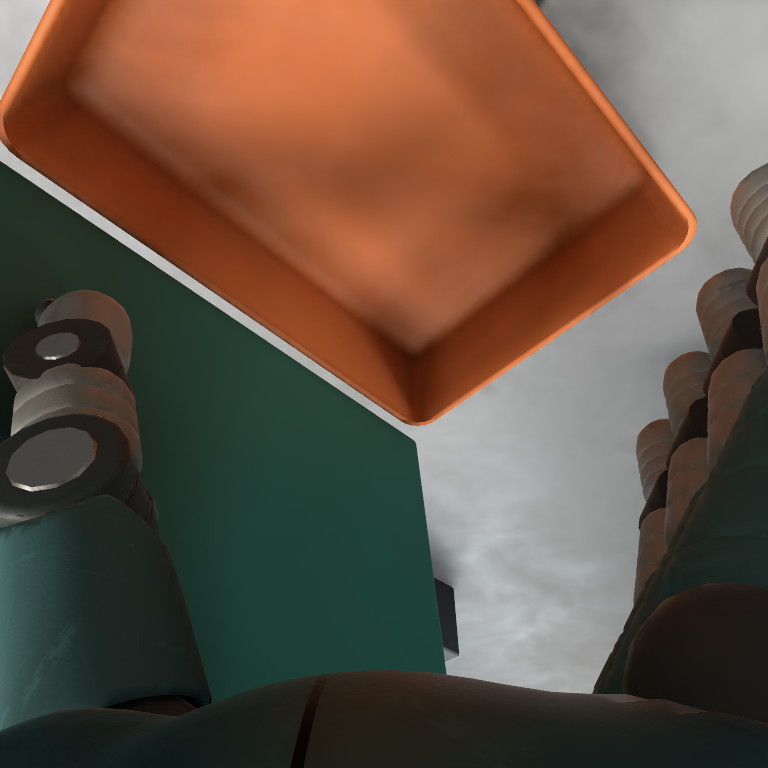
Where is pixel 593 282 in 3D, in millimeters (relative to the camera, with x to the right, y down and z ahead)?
(76, -37, 218)

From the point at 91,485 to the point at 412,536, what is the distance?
134mm

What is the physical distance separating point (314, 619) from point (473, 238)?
0.16 metres

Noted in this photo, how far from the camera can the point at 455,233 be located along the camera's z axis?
245 millimetres

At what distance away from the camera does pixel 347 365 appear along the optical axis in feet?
0.79

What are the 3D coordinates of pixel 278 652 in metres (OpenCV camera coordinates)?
(-0.025, 0.063, 0.141)

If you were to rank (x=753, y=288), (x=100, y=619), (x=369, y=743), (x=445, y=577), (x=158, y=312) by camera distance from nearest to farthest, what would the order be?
(x=369, y=743)
(x=100, y=619)
(x=753, y=288)
(x=158, y=312)
(x=445, y=577)

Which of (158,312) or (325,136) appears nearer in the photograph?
(158,312)

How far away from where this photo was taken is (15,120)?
0.18 meters

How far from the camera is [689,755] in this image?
3.5 cm

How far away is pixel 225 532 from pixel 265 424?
0.04 m

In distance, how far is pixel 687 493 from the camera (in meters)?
0.11

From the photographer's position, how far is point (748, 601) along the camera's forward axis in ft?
0.15

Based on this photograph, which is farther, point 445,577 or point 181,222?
point 445,577

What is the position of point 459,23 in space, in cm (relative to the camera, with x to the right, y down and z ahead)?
(2.4, -11.7, 19.5)

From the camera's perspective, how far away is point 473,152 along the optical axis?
223 mm

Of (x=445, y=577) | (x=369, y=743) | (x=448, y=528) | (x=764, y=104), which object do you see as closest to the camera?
(x=369, y=743)

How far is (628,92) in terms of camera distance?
8.32 inches

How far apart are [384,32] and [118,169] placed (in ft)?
0.33

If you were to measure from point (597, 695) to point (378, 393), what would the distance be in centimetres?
20.4

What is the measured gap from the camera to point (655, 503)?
0.468ft

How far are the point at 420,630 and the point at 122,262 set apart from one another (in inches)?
5.73

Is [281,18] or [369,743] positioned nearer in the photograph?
[369,743]
